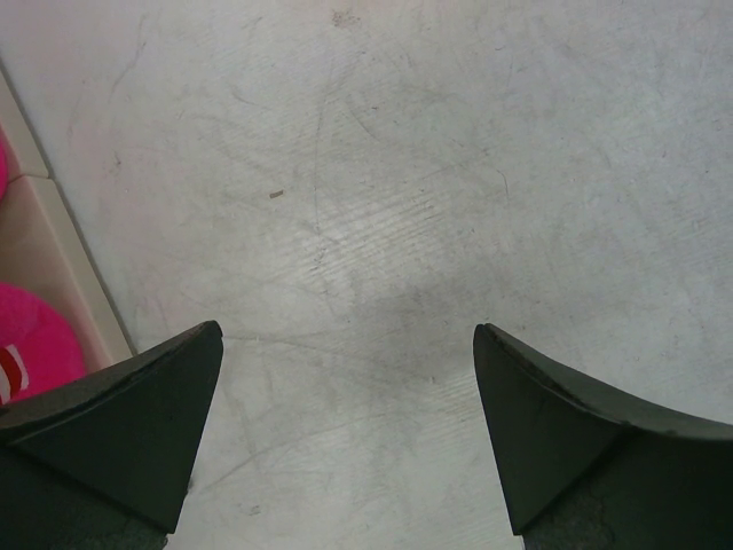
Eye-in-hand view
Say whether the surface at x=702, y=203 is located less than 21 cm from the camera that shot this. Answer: No.
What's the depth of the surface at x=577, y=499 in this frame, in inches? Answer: Roughly 3.1 in from the viewpoint.
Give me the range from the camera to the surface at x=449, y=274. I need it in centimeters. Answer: Looks like 30.8 cm.
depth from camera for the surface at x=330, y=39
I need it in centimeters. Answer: It's 31.1 cm away.
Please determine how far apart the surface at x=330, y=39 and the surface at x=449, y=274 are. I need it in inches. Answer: It comes to 7.2 in.
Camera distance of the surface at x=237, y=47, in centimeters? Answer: Estimated at 31.8 cm.
